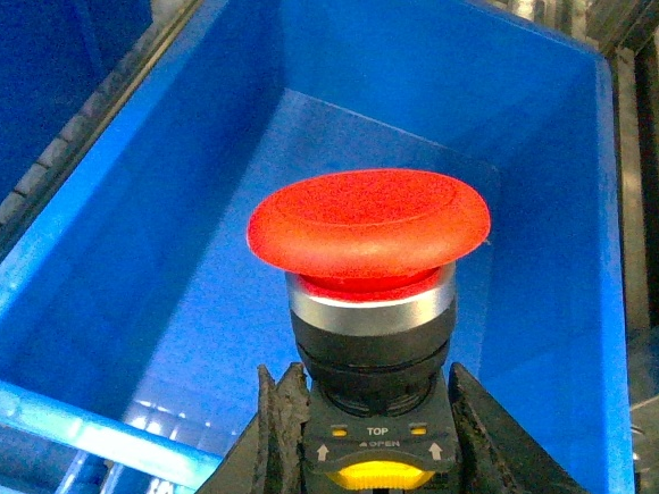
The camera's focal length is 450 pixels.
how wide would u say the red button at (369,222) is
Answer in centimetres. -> approximately 4.0 centimetres
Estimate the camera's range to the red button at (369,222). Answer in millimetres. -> approximately 69 millimetres
